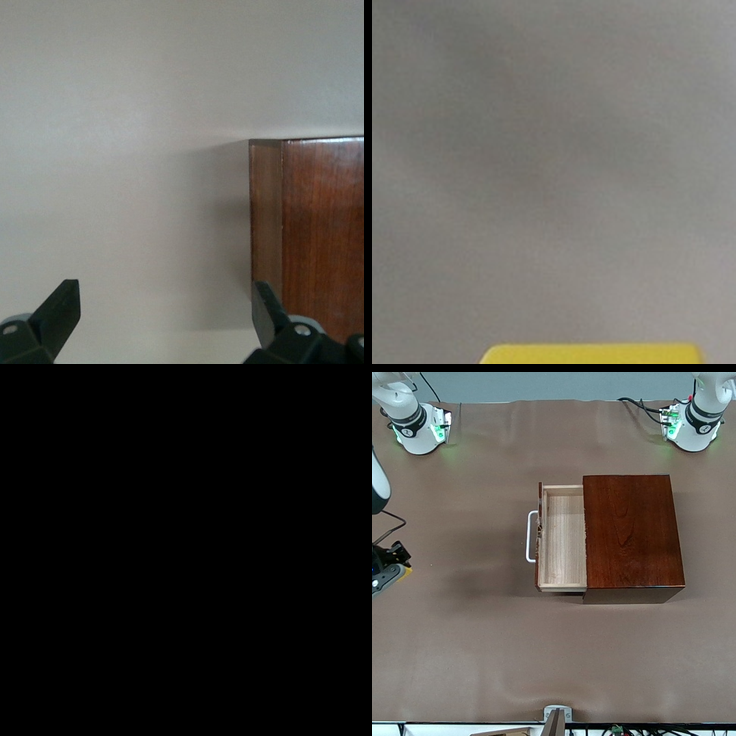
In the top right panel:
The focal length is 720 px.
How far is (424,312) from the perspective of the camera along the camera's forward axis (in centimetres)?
43.3

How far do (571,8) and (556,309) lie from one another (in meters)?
0.168

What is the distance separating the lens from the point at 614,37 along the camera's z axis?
0.378 metres

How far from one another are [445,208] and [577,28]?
0.126 meters

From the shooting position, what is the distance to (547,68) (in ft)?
1.276

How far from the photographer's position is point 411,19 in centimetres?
40.0

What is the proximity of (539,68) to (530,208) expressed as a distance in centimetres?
7.9

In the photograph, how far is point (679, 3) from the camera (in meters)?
0.367

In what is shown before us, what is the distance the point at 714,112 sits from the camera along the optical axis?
1.226 ft

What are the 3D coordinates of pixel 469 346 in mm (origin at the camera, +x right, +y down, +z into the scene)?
(-48, 96, 431)

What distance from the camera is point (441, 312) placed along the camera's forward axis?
1.413 ft

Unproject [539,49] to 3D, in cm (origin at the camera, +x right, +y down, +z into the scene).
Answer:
(-0.7, -7.1, 38.8)

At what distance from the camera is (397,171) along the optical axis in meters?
0.420

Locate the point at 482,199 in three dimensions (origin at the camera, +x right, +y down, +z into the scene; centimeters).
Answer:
(-3.9, 1.0, 41.2)

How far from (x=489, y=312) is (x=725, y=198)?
0.151 metres

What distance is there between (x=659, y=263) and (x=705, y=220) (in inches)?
1.40

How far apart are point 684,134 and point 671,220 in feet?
0.156

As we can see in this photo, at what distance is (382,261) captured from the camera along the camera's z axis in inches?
17.03
